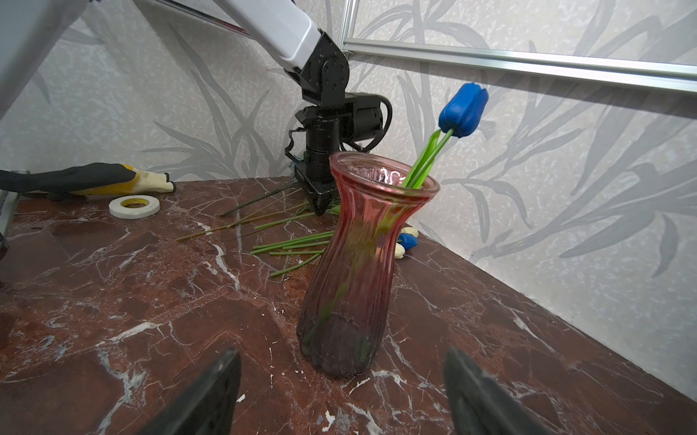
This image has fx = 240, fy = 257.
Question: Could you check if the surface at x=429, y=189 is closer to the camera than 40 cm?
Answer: Yep

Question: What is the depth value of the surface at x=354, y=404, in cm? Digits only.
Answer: 25.7

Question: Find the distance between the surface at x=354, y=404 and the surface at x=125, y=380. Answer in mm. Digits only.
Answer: 223

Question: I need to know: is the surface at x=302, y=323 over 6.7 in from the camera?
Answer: Yep

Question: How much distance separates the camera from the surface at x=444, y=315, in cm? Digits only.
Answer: 40.3

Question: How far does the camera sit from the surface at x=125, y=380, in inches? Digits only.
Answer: 9.0

